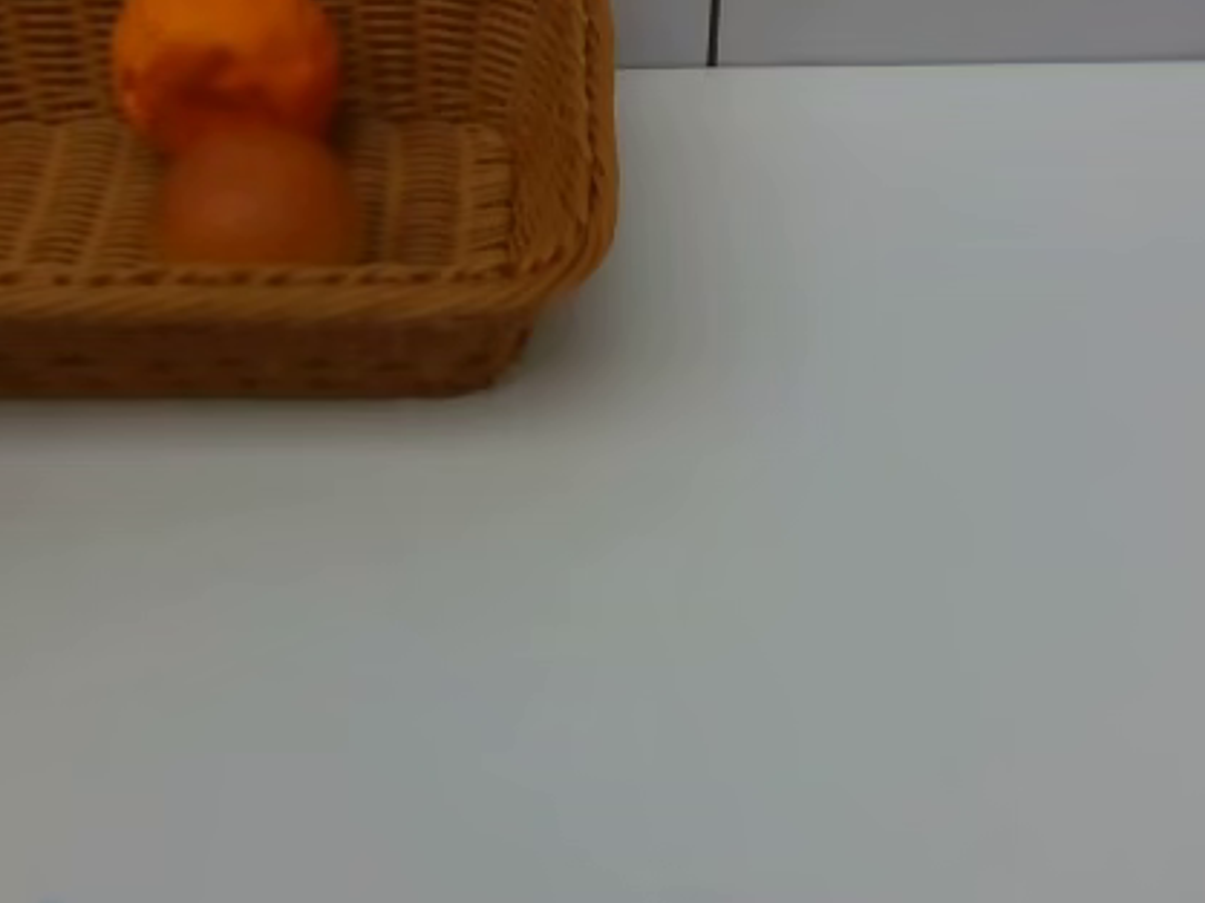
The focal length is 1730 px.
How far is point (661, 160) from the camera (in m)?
0.639
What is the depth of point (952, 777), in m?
0.451
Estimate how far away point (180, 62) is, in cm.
56.1
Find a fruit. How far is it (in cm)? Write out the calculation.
Pixel: (223, 38)
Edges: (114, 55), (332, 33)
Span in the image = sqrt((332 - 114)^2 + (55 - 33)^2) = 219 px
True span ≈ 7.2 cm
Distance = focal length * true span / span in the image = 1730 * 7.2 / 219 = 56.9 cm
